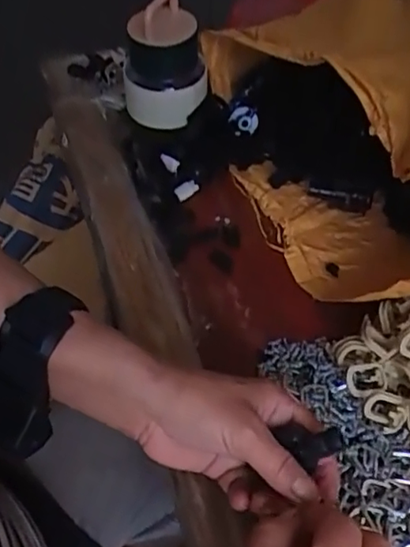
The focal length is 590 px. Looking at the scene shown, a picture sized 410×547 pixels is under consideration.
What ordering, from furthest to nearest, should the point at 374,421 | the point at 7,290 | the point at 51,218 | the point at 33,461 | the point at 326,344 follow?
the point at 51,218
the point at 33,461
the point at 326,344
the point at 374,421
the point at 7,290

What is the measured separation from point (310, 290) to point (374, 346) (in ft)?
0.268

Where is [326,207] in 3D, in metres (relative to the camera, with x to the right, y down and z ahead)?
(0.108, -0.059, 0.523)

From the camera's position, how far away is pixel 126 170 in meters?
0.537

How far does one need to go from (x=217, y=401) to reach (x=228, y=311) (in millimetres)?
148

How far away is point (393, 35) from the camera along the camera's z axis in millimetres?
645

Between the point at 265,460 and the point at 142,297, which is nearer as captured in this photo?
the point at 265,460

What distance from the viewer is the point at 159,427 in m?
0.317

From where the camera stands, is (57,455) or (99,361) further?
(57,455)

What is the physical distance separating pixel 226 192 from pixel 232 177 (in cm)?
1.7

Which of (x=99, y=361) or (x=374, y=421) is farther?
(x=374, y=421)

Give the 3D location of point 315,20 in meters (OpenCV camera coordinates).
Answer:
(0.133, -0.303, 0.708)

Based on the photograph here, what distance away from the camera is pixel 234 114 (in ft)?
1.786

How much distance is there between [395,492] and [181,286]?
8.39 inches

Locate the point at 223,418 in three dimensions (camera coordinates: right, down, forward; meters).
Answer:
(0.010, 0.076, 0.309)

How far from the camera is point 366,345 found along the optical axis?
1.317 ft

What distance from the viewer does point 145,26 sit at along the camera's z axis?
0.494 metres

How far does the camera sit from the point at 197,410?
31.1cm

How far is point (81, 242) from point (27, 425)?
33.63 inches

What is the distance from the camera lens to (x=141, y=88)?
1.736 ft

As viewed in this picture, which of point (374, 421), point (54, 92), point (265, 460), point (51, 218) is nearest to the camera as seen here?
point (265, 460)

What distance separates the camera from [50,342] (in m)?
0.333

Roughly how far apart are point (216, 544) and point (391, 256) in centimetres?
27.3
